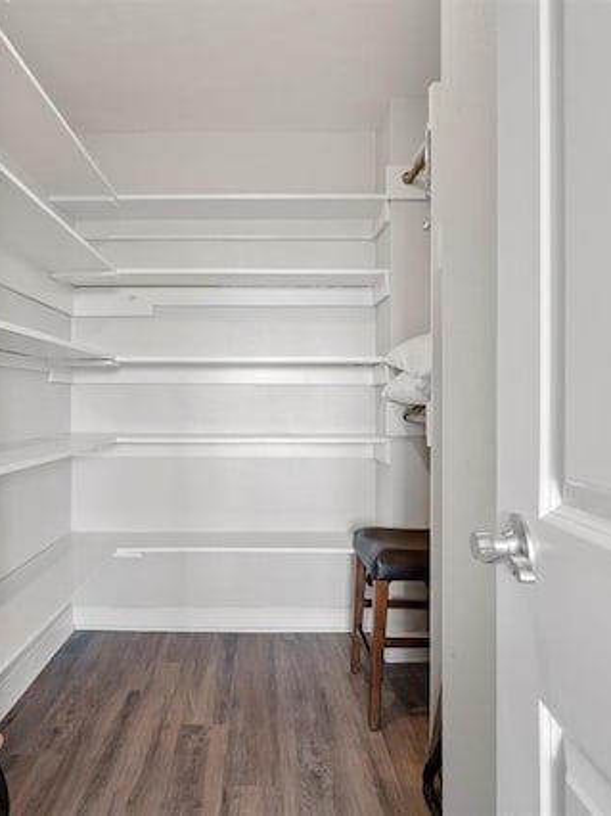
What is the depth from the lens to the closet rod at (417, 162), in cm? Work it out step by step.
Edge pixels: (428, 145), (402, 183)
Real size across the line of sight: about 17.5 cm
Size in the image = sqrt((428 - 402)^2 + (183 - 145)^2) = 46 px
Focal length: about 620 px
Depth = focal length * real size / size in the image = 620 * 17.5 / 46 = 235.9 cm
